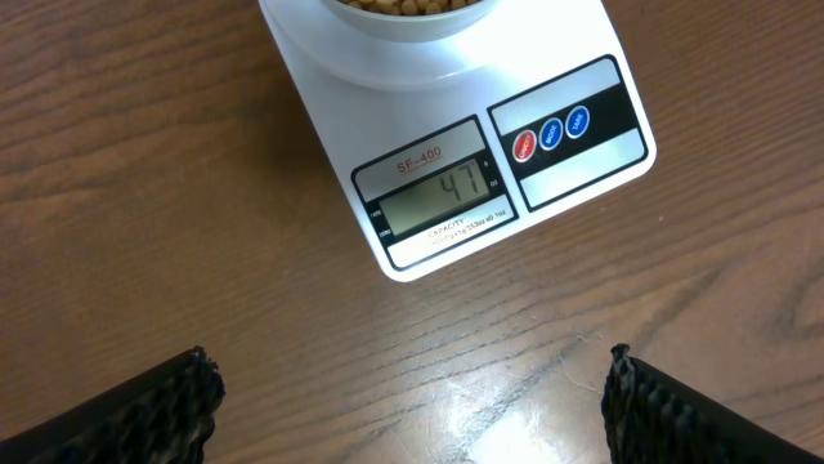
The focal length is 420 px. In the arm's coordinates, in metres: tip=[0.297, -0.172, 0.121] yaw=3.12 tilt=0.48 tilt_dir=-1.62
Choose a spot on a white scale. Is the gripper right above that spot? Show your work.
White scale: at (482, 124)
Where the gripper would land: (409, 301)
Gap right in the picture ~ 0.034 m
Gap up in the picture ~ 0.089 m
Picture right, in the arm's axes = (cos(yaw), sin(yaw)) = (cos(3.12), sin(3.12)) = (-1.000, 0.022)
Picture up, in the arm's axes = (-sin(yaw), cos(yaw)) = (-0.022, -1.000)
Move = gap right * picture right + gap up * picture up = 0.034 * (-1.000, 0.022) + 0.089 * (-0.022, -1.000) = (-0.036, -0.088) m
Target = tip + move = (0.297, -0.172) + (-0.036, -0.088) = (0.261, -0.260) m
Length of the move = sqrt((-0.036)**2 + (-0.088)**2) = 0.095 m
Lined up (within 0.02 m)? 0.095 >= 0.02, so no
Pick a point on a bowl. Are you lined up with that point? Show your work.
Bowl: at (384, 26)
Where the gripper would land: (409, 301)
Gap right in the picture ~ -0.010 m
Gap up in the picture ~ 0.109 m
Picture right, in the arm's axes = (cos(yaw), sin(yaw)) = (cos(3.12), sin(3.12)) = (-1.000, 0.022)
Picture up, in the arm's axes = (-sin(yaw), cos(yaw)) = (-0.022, -1.000)
Move = gap right * picture right + gap up * picture up = -0.010 * (-1.000, 0.022) + 0.109 * (-0.022, -1.000) = (0.008, -0.109) m
Target = tip + move = (0.297, -0.172) + (0.008, -0.109) = (0.305, -0.281) m
Length of the move = sqrt(0.008**2 + (-0.109)**2) = 0.109 m
Lined up (within 0.02 m)? 0.109 >= 0.02, so no
